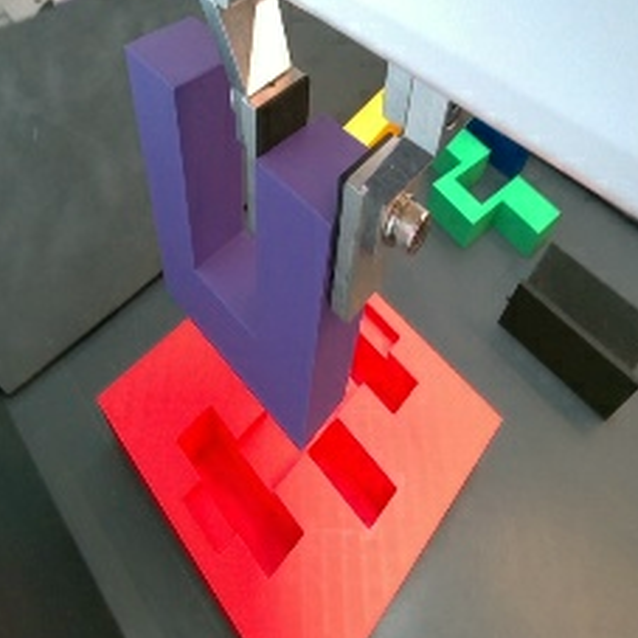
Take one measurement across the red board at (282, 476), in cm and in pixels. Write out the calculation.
Actual size: about 22.5 cm
Opposite edges: (197, 562), (419, 340)
Size in pixels = sqrt((419 - 197)^2 + (562 - 340)^2) = 314 px
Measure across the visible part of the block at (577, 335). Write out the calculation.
Actual size: about 9.2 cm
Opposite edges: (550, 366), (616, 293)
Size in pixels = sqrt((616 - 550)^2 + (366 - 293)^2) = 98 px
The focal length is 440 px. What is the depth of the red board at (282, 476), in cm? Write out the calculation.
Distance from the camera = focal length * actual size / size in pixels = 440 * 22.5 / 314 = 31.5 cm
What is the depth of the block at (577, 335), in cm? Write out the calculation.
Distance from the camera = focal length * actual size / size in pixels = 440 * 9.2 / 98 = 41.3 cm
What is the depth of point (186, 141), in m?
0.167
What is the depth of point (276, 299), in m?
0.160
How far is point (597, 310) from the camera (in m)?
0.450
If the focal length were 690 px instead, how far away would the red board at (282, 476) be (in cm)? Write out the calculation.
Distance from the camera = focal length * actual size / size in pixels = 690 * 22.5 / 314 = 49.4 cm
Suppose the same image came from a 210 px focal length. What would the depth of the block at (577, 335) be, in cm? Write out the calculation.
Distance from the camera = focal length * actual size / size in pixels = 210 * 9.2 / 98 = 19.7 cm
